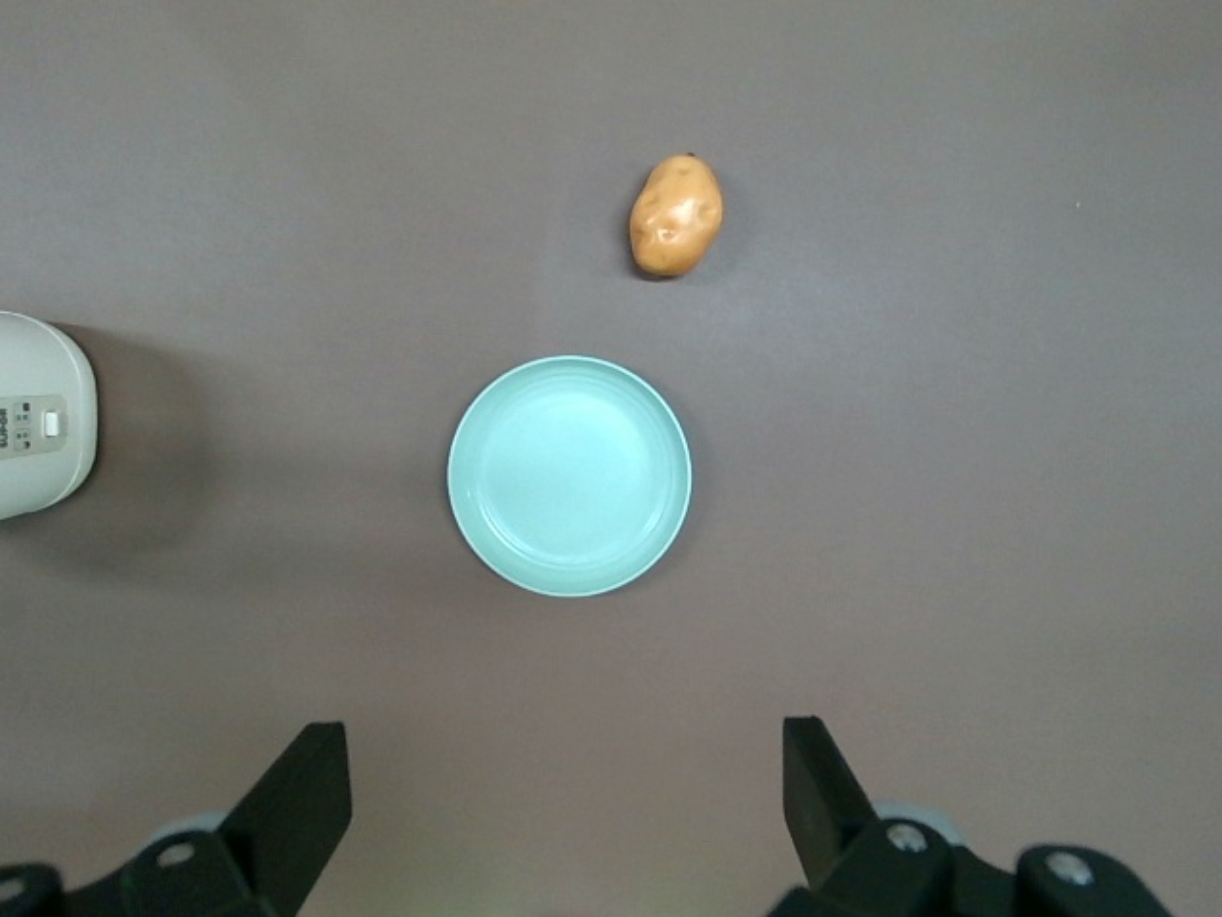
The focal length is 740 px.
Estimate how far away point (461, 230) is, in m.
0.596
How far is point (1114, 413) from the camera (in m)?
0.622
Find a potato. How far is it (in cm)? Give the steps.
Location: (676, 211)
Edge pixels: (649, 271), (703, 162)
Size in the image = sqrt((703 - 649)^2 + (271 - 162)^2) = 122 px
Physical size ≈ 9.0 cm
Distance = focal length * physical size / size in the image = 740 * 9.0 / 122 = 54.6 cm
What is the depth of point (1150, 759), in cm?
66.1
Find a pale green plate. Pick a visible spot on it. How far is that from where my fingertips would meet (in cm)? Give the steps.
Where the fingertips would meet: at (573, 712), depth ≈ 15.5 cm
Pale green plate: at (569, 463), depth ≈ 61.0 cm
Forward = object depth - fingertip depth = 61.0 - 15.5 = 45.5 cm
Right of the fingertips ≈ -3.1 cm
Down from the fingertips ≈ -5.0 cm
Distance = sqrt(forward^2 + right^2 + down^2) = sqrt(45.5^2 + (-3.1)^2 + (-5.0)^2) = 45.9 cm
